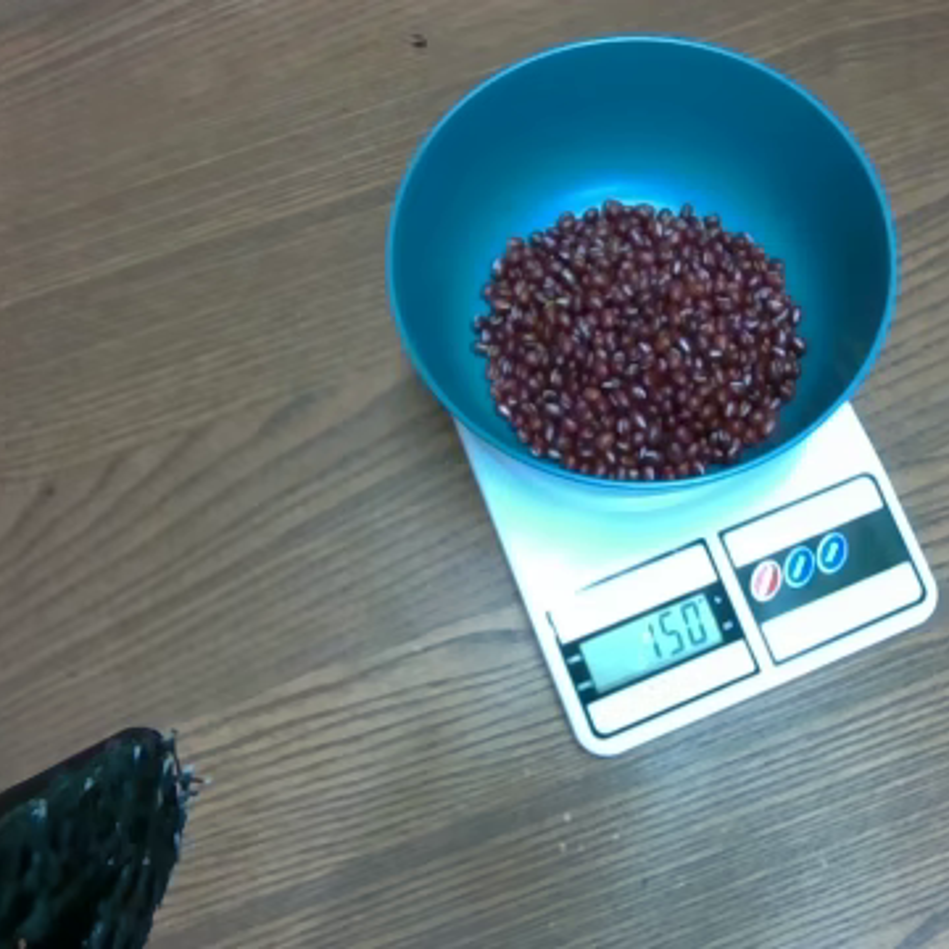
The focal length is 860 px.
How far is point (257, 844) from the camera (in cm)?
32.2
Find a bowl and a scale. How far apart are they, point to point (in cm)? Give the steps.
Bowl: pixel (652, 119), depth: about 33.0 cm
Scale: pixel (705, 591), depth: about 33.2 cm
Difference in the image plane: about 18.3 cm
Depth difference = 33.2 - 33.0 = 0.2 cm
Total distance = sqrt(difference in the image plane^2 + depth difference^2) = sqrt(18.3^2 + 0.2^2) = 18.3 cm
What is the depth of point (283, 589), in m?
0.351
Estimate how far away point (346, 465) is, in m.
0.366
